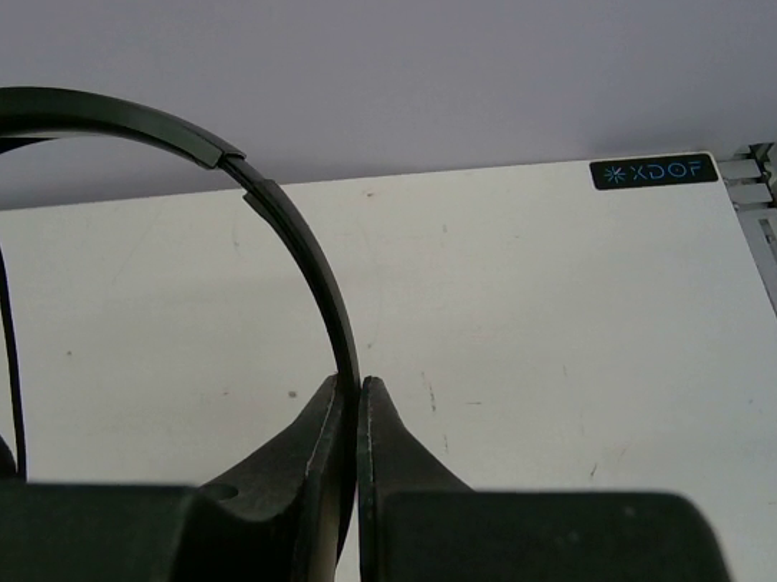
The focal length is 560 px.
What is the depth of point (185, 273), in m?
0.515
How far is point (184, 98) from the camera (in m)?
0.461
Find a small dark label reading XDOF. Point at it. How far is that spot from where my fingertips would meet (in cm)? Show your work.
Where the fingertips would meet: at (355, 392), depth ~ 14.9 cm
Small dark label reading XDOF: at (685, 169), depth ~ 51.2 cm
Forward = object depth - fingertip depth = 51.2 - 14.9 = 36.3 cm
Right of the fingertips ~ 28.9 cm
Down from the fingertips ~ -16.4 cm
Distance = sqrt(forward**2 + right**2 + down**2) = sqrt(36.3**2 + 28.9**2 + (-16.4)**2) = 49.2 cm
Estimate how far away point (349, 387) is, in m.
0.131
